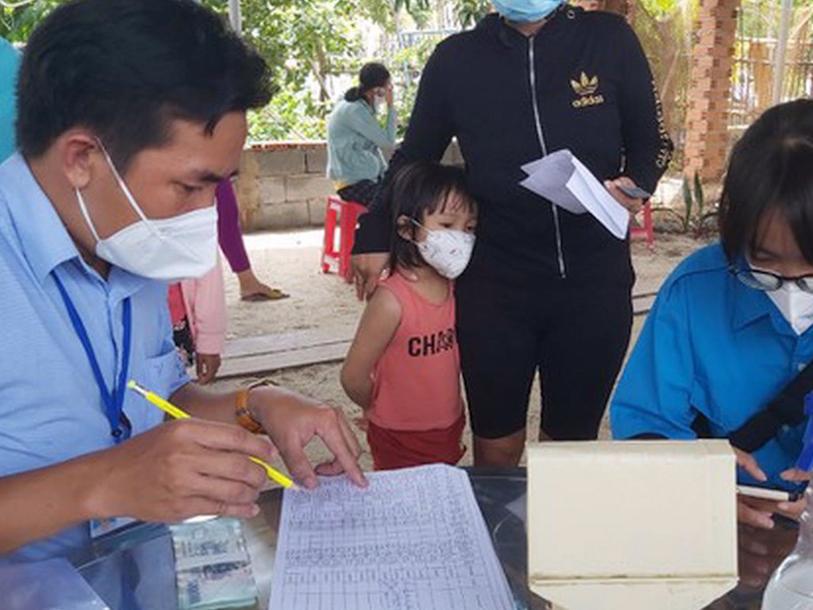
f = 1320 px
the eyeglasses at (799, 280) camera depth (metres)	1.22
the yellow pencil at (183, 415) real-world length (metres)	0.16
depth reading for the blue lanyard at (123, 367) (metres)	1.22
